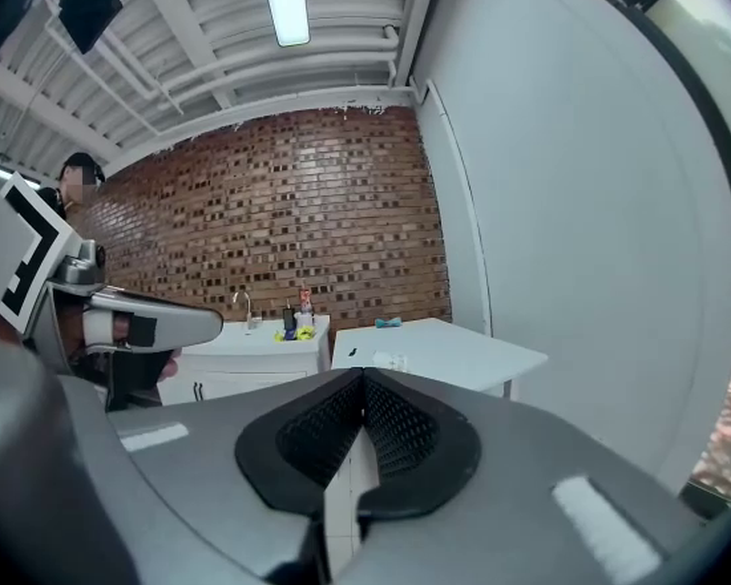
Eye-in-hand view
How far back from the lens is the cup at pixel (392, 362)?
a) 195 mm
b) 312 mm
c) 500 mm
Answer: c)
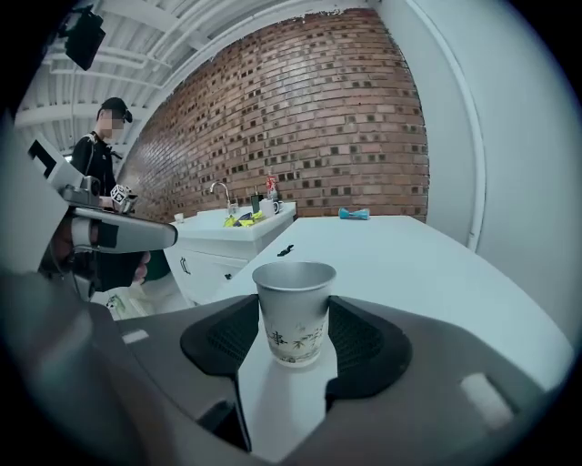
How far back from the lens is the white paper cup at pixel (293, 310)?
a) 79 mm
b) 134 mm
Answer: a)
